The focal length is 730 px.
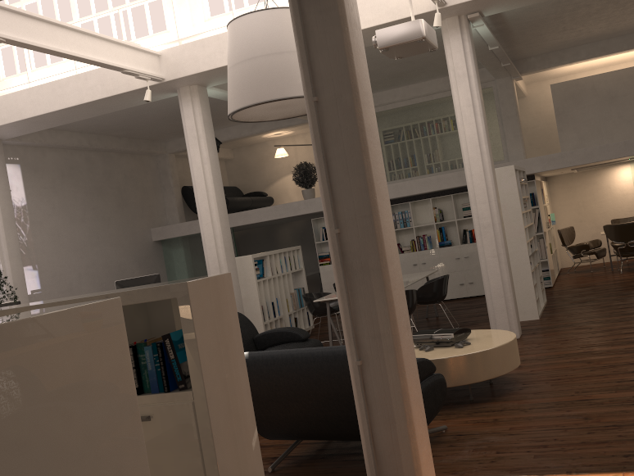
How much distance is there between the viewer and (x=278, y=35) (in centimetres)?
837

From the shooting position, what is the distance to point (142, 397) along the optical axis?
443 centimetres

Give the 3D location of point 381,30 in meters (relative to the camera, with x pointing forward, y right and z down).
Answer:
(8.08, 0.72, -2.31)

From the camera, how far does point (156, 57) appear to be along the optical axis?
12027 mm

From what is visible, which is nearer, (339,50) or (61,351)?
(61,351)

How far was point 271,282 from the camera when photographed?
1414 cm

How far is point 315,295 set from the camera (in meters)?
14.0

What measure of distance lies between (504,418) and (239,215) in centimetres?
1248

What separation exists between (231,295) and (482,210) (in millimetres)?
7020

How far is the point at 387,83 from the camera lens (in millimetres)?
17161

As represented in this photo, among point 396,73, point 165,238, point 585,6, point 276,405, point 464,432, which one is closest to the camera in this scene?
point 276,405

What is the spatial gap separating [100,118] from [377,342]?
12.3 m

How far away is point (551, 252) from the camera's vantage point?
17.6 metres

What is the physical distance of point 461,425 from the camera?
23.1 ft

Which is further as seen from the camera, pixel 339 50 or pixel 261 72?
pixel 261 72

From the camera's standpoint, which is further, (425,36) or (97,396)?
(425,36)

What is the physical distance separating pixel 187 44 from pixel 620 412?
28.3 feet

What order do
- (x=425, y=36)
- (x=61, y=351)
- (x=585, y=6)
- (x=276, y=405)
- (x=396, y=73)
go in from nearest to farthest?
(x=61, y=351) < (x=276, y=405) < (x=425, y=36) < (x=585, y=6) < (x=396, y=73)

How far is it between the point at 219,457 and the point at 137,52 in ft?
28.4

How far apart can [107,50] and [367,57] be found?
5339 millimetres

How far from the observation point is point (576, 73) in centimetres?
1999

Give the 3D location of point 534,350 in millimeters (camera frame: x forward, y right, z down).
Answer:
(9964, 3007, 1552)

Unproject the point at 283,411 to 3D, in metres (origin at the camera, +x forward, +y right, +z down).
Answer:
(6.33, -0.29, 1.51)
